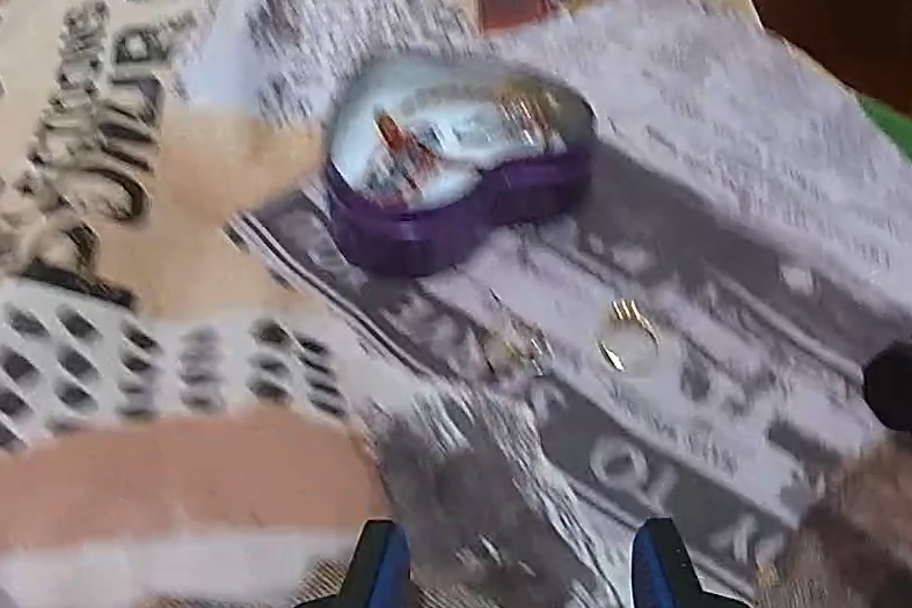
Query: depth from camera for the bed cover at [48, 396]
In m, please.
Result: 0.160 m
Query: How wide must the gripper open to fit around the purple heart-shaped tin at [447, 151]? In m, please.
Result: 0.095 m
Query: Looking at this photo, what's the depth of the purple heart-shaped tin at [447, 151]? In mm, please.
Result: 249 mm
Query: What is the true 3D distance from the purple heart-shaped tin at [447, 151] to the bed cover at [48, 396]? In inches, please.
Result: 6.2 in
